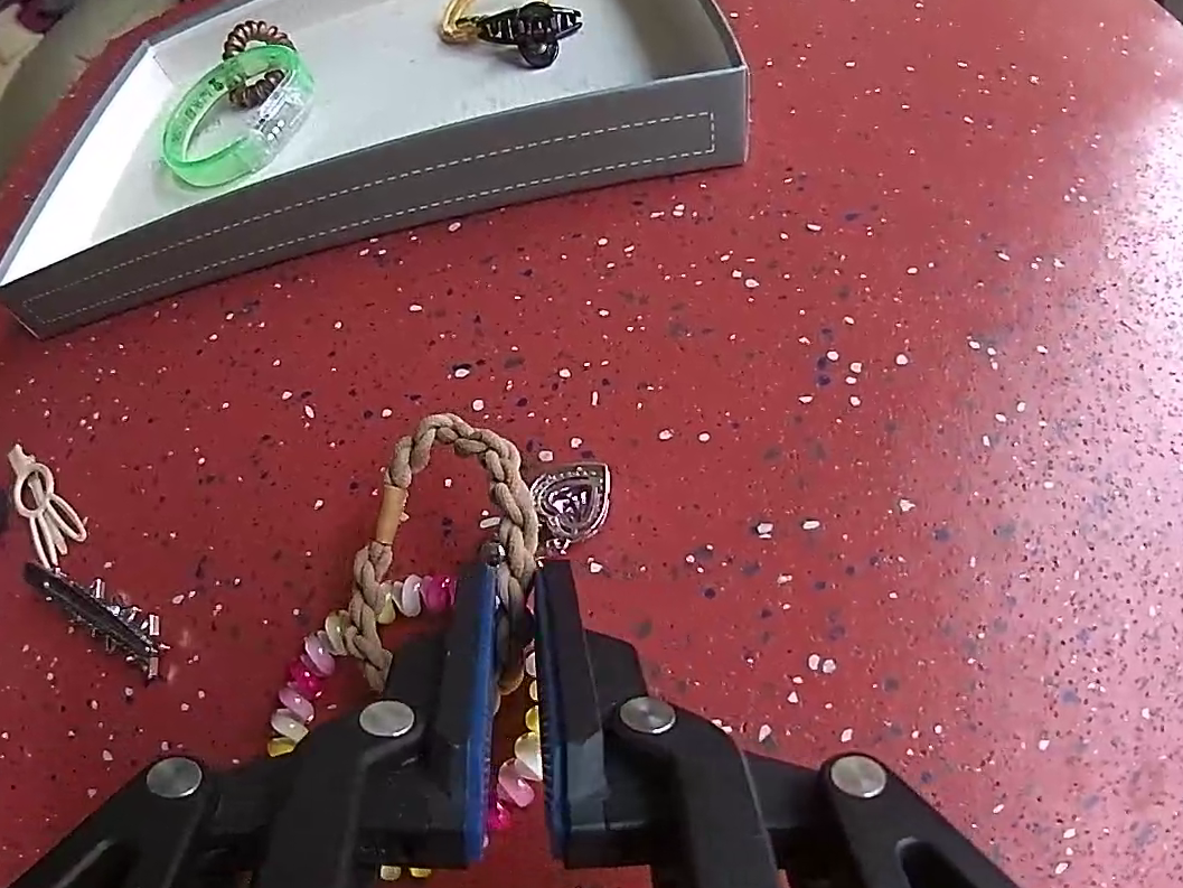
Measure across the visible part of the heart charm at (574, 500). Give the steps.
Real size ≈ 1.8 cm
Edge pixels: (566, 464), (584, 541)
Size in the image = √((584 - 566)² + (541 - 464)²) = 79 px
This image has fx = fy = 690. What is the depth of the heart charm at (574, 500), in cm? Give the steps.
Depth = focal length · real size / size in the image = 690 · 1.8 / 79 = 15.7 cm
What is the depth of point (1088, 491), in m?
0.12
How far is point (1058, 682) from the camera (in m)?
0.10
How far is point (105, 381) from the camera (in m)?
0.22
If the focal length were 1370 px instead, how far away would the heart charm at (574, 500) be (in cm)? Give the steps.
Depth = focal length · real size / size in the image = 1370 · 1.8 / 79 = 31.2 cm
